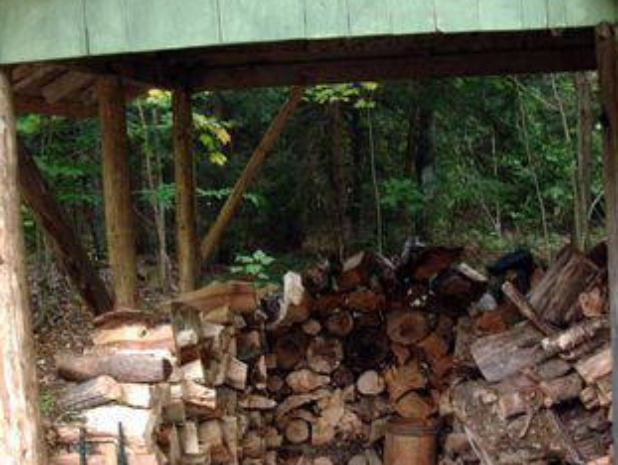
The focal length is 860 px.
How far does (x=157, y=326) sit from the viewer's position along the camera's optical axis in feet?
15.7

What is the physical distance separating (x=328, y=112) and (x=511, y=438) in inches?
338

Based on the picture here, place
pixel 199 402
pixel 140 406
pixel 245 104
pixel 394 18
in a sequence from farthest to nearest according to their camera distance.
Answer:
pixel 245 104 → pixel 199 402 → pixel 140 406 → pixel 394 18

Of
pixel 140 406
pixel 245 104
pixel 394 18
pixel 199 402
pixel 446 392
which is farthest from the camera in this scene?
pixel 245 104

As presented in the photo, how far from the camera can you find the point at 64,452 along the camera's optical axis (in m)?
4.34

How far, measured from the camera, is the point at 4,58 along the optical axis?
12.9 ft

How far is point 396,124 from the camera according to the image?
15078 millimetres

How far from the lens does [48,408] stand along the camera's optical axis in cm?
447

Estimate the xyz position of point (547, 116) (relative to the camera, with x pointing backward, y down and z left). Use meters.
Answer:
(-15.16, -2.05, -4.23)

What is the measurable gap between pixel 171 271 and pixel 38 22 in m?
11.0

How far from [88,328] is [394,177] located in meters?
5.52

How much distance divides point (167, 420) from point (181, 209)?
8.94ft

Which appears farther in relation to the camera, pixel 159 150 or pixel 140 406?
pixel 159 150

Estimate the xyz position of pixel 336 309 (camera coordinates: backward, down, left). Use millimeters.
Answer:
(-7950, 713, -261)

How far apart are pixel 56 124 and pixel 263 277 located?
13.3 feet

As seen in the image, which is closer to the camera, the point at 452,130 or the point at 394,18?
the point at 394,18

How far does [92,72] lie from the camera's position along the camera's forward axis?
18.5 feet

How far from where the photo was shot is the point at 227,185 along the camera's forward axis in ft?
47.6

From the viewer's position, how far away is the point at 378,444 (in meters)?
7.77

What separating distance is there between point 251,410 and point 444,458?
1.70 m

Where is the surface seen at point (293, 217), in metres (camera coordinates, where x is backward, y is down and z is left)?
(-14.47, -0.24, 0.26)

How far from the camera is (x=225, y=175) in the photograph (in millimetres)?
14677

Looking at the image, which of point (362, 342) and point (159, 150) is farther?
point (159, 150)
